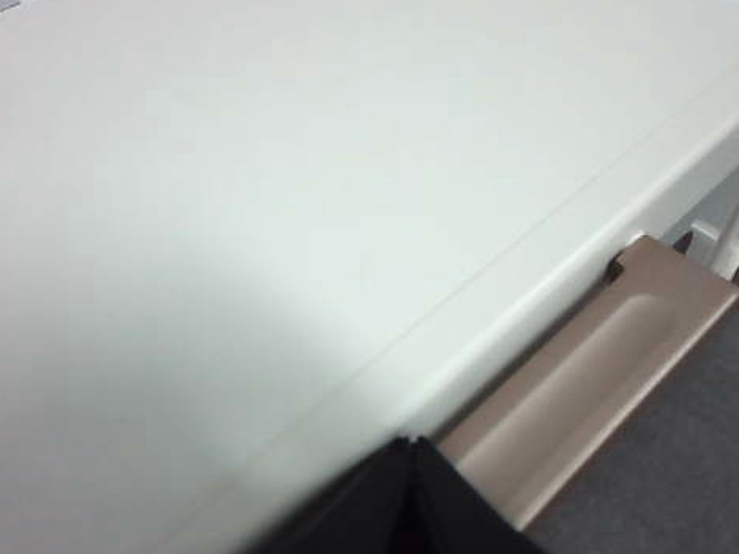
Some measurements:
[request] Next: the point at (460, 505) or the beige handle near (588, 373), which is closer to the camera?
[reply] The point at (460, 505).
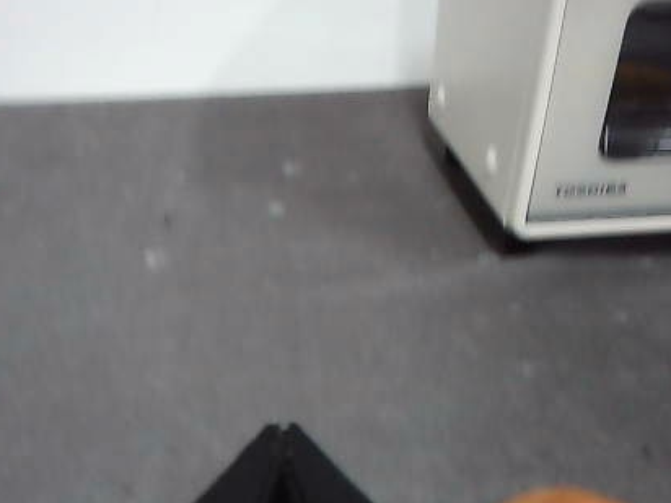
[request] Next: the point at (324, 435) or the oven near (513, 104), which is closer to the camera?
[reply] The point at (324, 435).
